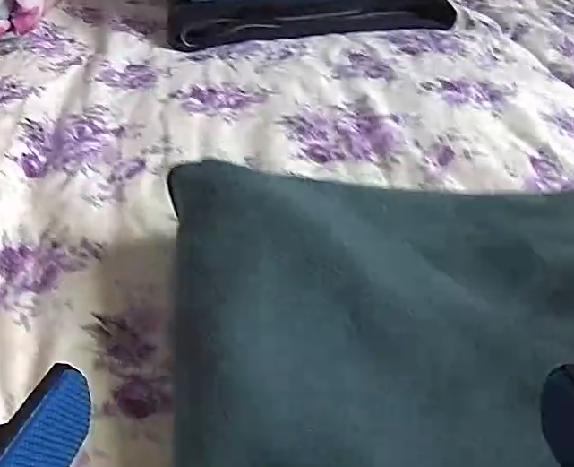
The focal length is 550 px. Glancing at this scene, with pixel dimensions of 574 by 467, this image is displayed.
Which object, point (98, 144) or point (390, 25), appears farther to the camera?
point (390, 25)

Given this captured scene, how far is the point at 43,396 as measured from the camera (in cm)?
9.6

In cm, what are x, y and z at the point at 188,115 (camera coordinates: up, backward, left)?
(7.0, -31.9, 5.9)

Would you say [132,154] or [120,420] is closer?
[120,420]

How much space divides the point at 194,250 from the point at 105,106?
7.26 inches

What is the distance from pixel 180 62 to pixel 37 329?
25.0cm

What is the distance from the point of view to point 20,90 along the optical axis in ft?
1.074

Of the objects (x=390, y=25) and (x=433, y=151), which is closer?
(x=433, y=151)

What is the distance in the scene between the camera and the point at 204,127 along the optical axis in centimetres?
30.8

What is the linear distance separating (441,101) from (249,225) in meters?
0.191

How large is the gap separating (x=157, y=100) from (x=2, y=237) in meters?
0.142

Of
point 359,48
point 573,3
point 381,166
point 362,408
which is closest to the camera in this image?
point 362,408

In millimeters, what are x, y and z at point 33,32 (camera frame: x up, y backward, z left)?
(161, -395, 208)

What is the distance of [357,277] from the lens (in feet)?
0.589

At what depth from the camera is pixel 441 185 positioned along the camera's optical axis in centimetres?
25.8

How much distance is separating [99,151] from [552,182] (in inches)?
9.57

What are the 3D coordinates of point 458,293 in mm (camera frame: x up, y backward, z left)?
(-20, -179, -57)

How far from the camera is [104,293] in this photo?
0.689ft

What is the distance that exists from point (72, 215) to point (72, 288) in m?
0.047

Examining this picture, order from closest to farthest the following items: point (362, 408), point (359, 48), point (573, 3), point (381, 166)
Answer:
1. point (362, 408)
2. point (381, 166)
3. point (359, 48)
4. point (573, 3)

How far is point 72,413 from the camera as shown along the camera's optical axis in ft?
0.339

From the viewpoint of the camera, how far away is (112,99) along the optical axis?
1.096 feet

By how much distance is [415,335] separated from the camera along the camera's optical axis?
168 mm
